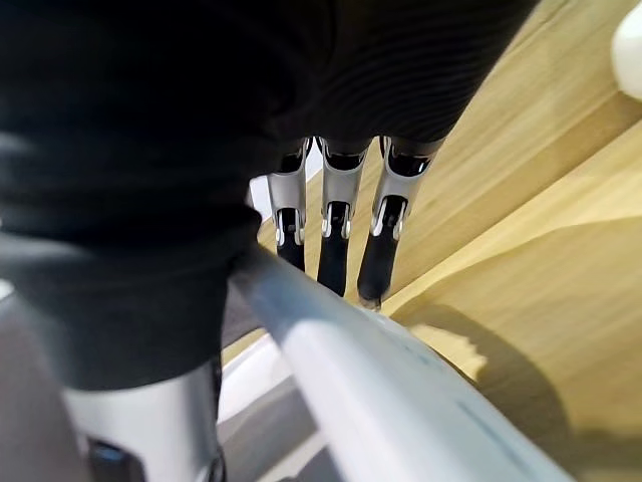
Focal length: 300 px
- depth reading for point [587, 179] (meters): 0.108
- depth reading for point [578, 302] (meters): 0.069
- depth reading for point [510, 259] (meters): 0.104
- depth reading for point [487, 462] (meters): 0.037
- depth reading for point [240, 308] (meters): 0.072
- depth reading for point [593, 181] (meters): 0.103
